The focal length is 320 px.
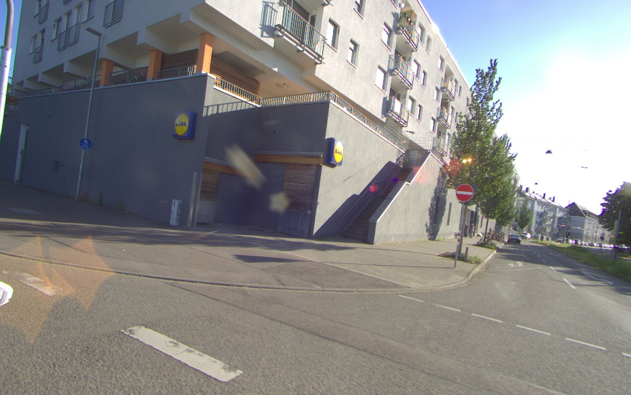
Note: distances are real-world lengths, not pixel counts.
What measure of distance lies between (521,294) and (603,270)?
17151mm

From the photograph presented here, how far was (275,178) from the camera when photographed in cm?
1483

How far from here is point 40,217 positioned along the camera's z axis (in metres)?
9.96

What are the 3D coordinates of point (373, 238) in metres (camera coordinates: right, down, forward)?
(2.49, 1.37, 14.31)

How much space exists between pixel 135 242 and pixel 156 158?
6077mm

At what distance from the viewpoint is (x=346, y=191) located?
1535 centimetres

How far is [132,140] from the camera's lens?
14.5 meters

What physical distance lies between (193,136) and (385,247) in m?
8.83

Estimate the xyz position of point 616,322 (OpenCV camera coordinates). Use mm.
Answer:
(6433, 2401, 6967)

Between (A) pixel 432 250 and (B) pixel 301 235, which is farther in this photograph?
(A) pixel 432 250

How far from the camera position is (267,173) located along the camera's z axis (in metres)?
15.2

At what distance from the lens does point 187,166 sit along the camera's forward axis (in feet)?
40.7

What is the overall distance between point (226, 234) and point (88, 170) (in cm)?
997

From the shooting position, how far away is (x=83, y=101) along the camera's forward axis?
17183mm

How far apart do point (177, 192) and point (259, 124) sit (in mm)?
5166

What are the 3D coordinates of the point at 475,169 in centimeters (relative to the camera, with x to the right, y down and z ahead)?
(721, -160, 1473)

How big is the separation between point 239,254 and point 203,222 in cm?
588

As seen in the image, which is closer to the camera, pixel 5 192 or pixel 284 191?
pixel 284 191

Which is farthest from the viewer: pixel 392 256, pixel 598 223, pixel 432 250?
pixel 598 223

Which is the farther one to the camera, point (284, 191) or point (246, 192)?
point (246, 192)

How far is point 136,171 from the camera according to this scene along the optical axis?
14169 mm

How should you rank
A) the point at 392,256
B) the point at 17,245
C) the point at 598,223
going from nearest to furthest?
the point at 17,245, the point at 392,256, the point at 598,223

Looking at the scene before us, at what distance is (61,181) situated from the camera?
18.0m
